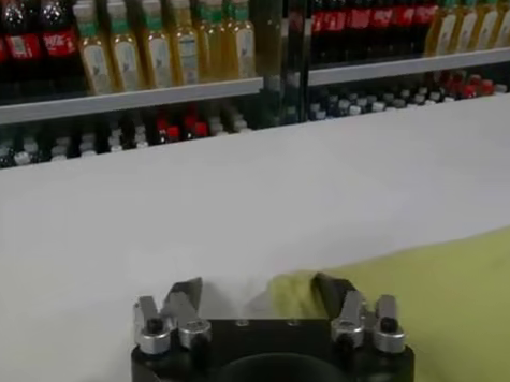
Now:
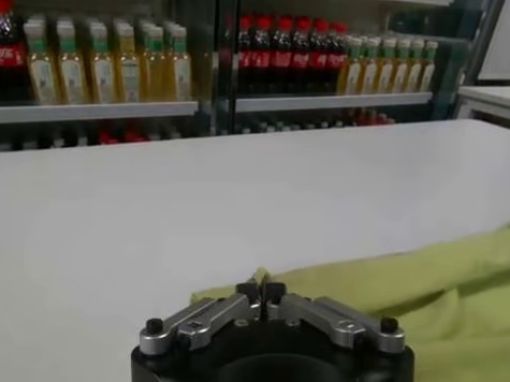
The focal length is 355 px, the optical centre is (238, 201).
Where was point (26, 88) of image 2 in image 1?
[80, 77]
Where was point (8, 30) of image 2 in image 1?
[57, 15]
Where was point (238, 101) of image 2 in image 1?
[311, 73]
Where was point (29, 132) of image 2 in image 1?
[86, 124]
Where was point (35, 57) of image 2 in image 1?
[87, 42]
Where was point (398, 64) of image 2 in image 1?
[505, 11]
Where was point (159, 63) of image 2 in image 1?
[219, 36]
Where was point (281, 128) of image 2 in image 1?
[356, 101]
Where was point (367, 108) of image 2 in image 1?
[461, 70]
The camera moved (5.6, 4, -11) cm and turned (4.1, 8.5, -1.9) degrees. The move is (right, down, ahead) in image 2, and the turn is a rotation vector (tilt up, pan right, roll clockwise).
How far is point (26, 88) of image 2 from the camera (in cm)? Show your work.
Same point in image 1: (80, 77)
Lens distortion: small
Corrected for the turn = (80, 77) rotated by (-4.1, -8.5, 1.9) degrees = (21, 90)
Shift in x = 21 − 26 = -5 px, too small to triangulate
Depth by eye ≈ 90.2 cm
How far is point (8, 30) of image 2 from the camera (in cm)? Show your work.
Same point in image 1: (57, 15)
Lens distortion: small
Corrected for the turn = (57, 15) rotated by (-4.1, -8.5, 1.9) degrees = (0, 24)
Shift in x = 0 − 8 = -8 px, too small to triangulate
Depth by eye ≈ 83.1 cm
